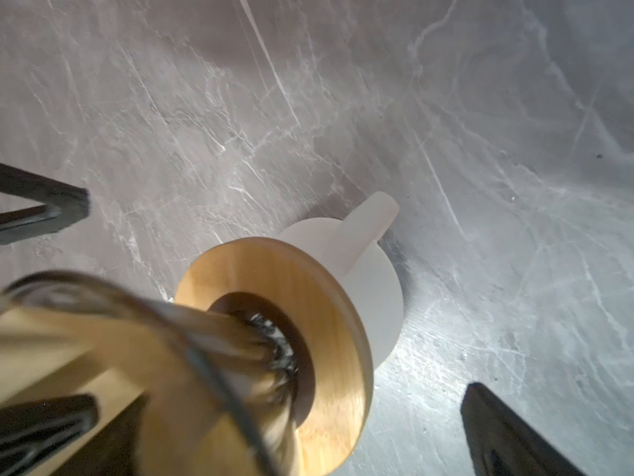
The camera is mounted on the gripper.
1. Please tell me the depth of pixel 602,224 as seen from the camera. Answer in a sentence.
The camera is separated from pixel 602,224 by 5.9 in.
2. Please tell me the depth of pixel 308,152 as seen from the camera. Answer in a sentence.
The camera is separated from pixel 308,152 by 8.3 in.
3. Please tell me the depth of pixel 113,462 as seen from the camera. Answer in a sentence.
The camera is separated from pixel 113,462 by 2.8 in.
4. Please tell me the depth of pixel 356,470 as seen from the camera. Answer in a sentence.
The camera is separated from pixel 356,470 by 9.5 in.
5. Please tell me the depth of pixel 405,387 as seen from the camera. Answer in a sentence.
The camera is separated from pixel 405,387 by 8.3 in.
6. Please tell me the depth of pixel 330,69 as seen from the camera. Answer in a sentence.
The camera is separated from pixel 330,69 by 7.6 in.
